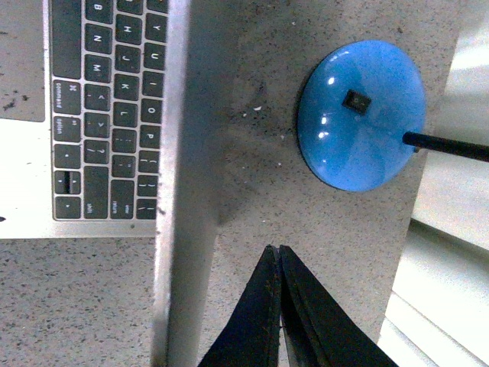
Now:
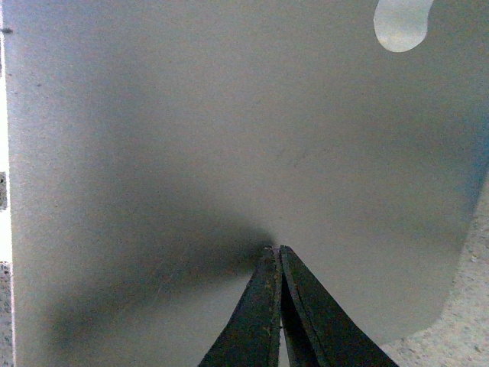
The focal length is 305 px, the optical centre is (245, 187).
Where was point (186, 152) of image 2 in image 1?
out of view
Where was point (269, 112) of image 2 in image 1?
out of view
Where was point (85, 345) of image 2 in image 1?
out of view
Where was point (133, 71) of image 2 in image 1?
out of view
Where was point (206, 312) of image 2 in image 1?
out of view
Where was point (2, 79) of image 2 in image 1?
out of view
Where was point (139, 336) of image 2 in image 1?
out of view
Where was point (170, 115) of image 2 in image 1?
out of view
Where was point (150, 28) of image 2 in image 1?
out of view
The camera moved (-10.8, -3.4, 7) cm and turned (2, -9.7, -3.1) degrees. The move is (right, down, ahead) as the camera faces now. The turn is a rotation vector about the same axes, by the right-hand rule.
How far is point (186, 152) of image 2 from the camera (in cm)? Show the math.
Match in image 1: out of view, so can't triangulate
Depth by eye ≈ 8.4 cm
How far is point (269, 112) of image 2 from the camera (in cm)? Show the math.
Match in image 1: out of view, so can't triangulate
Depth by eye ≈ 9.3 cm
